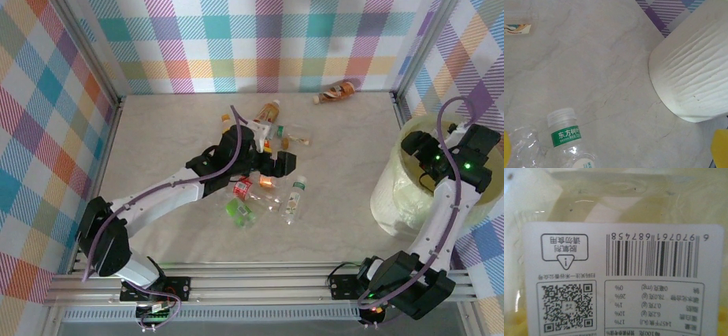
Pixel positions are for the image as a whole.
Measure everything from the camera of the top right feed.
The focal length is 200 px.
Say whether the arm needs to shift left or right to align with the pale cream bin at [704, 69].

right

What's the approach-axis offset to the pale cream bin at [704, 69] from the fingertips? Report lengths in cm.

around 23.4 cm

